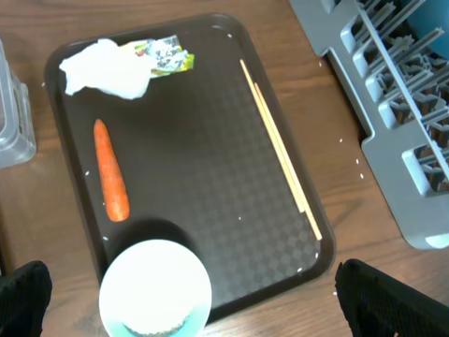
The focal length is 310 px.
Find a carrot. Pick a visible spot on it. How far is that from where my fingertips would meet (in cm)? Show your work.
Where the fingertips would meet: pixel (192, 276), depth ≈ 9.5 cm
Carrot: pixel (110, 174), depth ≈ 37.4 cm
Forward = object depth - fingertip depth = 37.4 - 9.5 = 27.9 cm
Right of the fingertips ≈ -10.3 cm
Down from the fingertips ≈ -2.7 cm
Straight-line distance = √(forward² + right² + down²) = √(27.9² + (-10.3)² + (-2.7)²) = 29.9 cm
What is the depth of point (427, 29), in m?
0.452
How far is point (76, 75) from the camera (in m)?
0.406
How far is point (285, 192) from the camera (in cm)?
42.0
